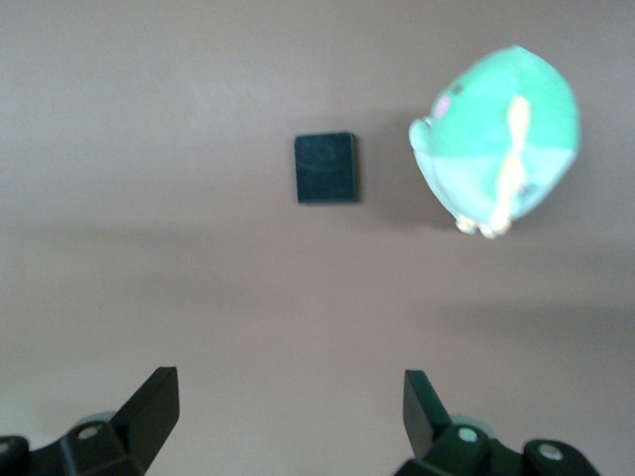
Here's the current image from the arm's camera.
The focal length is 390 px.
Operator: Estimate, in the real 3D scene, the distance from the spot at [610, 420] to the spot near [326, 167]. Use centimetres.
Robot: 45.3
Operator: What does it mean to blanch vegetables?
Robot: Boil them briefly, then cool them in ice water.
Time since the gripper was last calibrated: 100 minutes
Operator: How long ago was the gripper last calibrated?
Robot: 100 minutes ago
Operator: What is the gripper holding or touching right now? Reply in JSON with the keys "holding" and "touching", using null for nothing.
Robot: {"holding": null, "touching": null}
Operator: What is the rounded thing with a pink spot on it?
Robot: It is a soft plush toy.
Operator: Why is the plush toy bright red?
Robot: It isn't red; it's mint green and pale blue.
